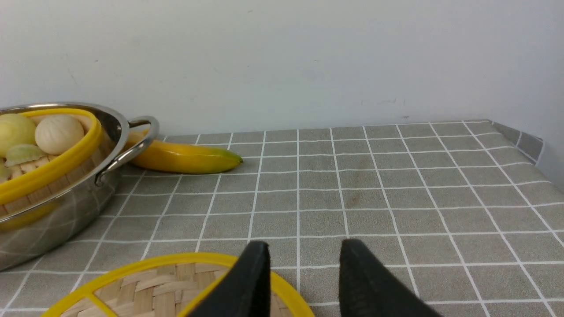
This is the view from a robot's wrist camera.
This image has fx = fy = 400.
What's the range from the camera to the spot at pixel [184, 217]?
About 41.7 cm
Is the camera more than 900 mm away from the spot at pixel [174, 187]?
No
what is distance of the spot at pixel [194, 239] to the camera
About 38.5 cm
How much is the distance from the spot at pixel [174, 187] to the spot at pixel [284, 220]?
About 14.8 cm
